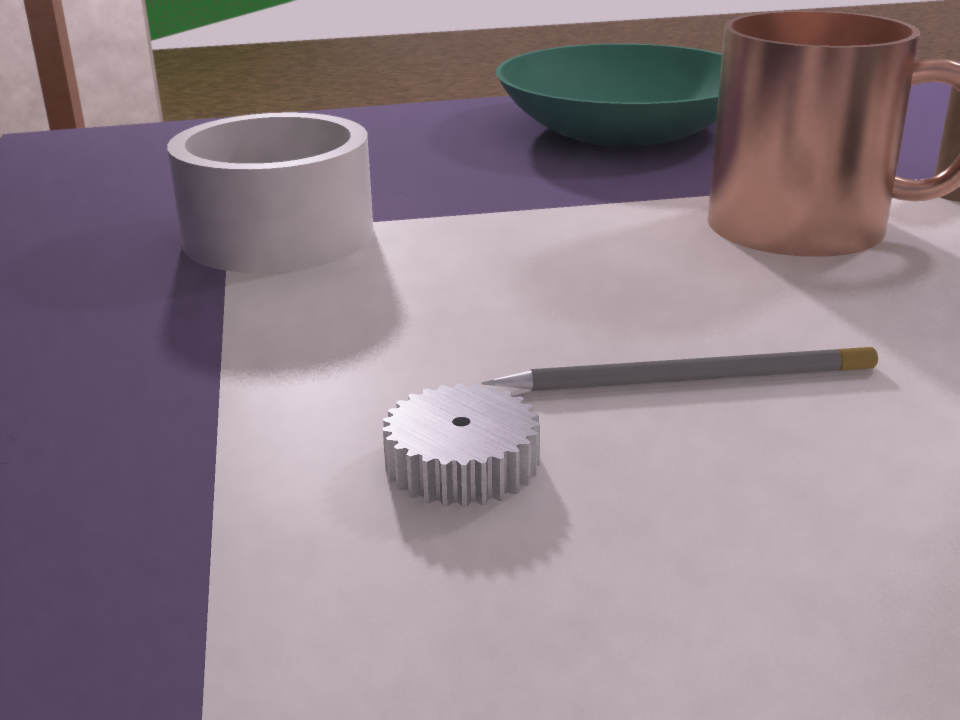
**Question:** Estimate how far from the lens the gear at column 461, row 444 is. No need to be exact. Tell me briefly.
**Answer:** 0.33 m.

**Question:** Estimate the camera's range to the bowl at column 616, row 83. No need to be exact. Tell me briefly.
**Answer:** The depth is 0.72 m.

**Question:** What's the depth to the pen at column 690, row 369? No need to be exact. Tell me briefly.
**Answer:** Close to 0.39 m.

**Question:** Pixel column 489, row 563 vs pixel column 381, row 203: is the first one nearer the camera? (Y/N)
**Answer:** Y

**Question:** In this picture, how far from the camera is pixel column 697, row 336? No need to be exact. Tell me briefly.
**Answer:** Pixel column 697, row 336 sits about 0.42 m away.

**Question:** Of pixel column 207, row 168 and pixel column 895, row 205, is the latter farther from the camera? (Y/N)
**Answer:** Y

